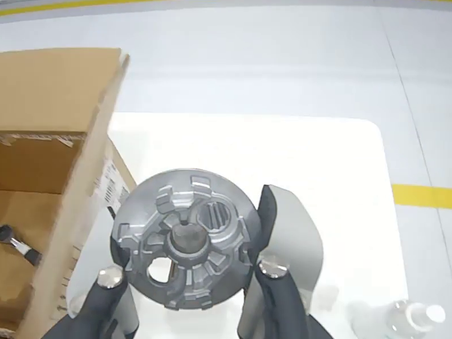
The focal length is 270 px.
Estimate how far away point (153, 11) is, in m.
1.87
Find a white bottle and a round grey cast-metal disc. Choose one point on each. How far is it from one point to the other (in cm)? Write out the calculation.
White bottle: pixel (403, 319), depth ≈ 24.7 cm
Round grey cast-metal disc: pixel (191, 219), depth ≈ 10.1 cm
Gap in the image plane ≈ 22.1 cm
Depth gap = 24.7 - 10.1 = 14.6 cm
Total distance = sqrt(gap in the image plane^2 + depth gap^2) = sqrt(22.1^2 + 14.6^2) = 26.5 cm
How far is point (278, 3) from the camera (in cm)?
175.5
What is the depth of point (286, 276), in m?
0.08
